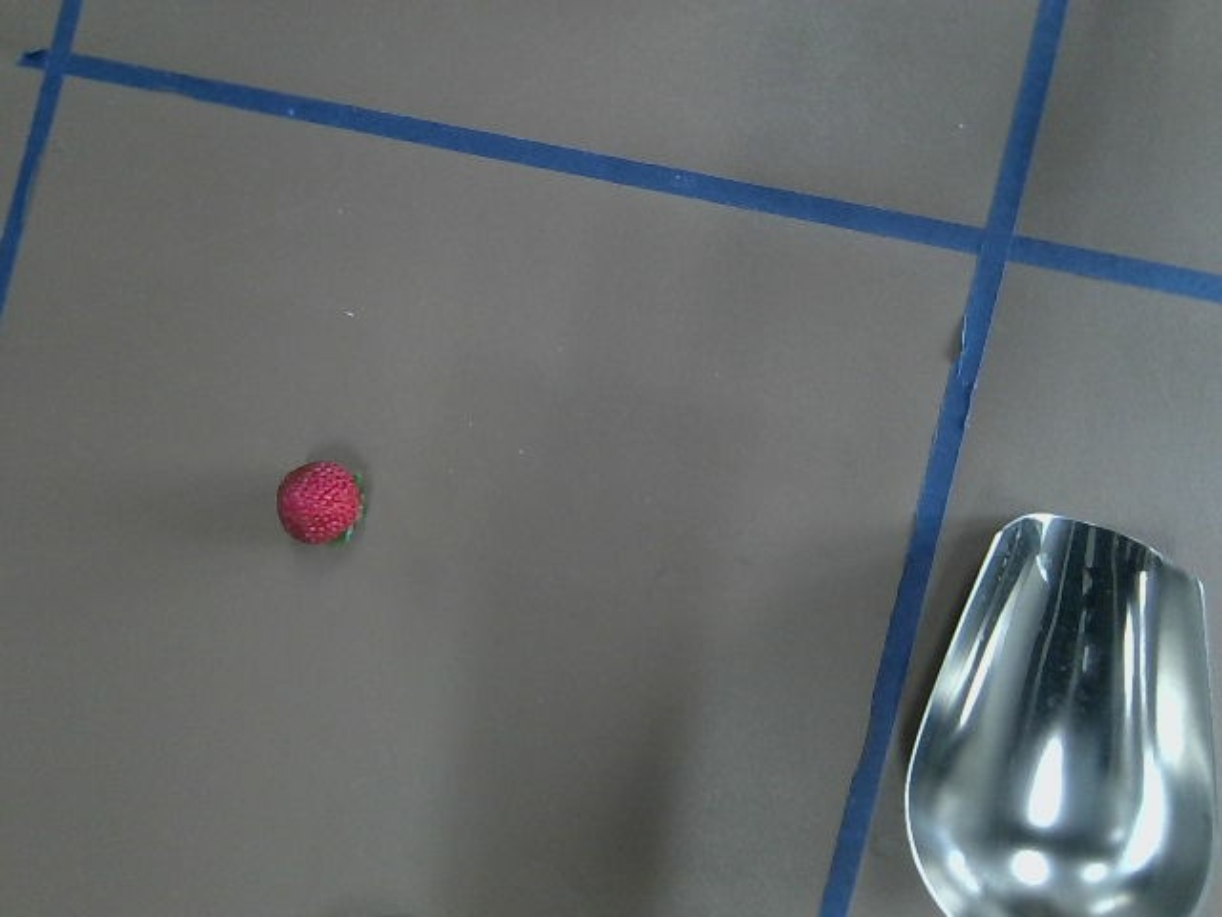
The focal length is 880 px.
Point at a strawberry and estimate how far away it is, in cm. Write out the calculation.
Location: (319, 497)
Opposite edges: (277, 503), (363, 503)
Apparent size = 363 - 277 = 86 px
Physical size: about 3.1 cm
Depth = focal length * physical size / apparent size = 880 * 3.1 / 86 = 31.7 cm
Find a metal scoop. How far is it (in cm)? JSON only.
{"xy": [1058, 793], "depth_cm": 30.0}
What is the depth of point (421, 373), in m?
0.357
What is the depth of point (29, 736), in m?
0.371
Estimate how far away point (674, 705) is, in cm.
33.9
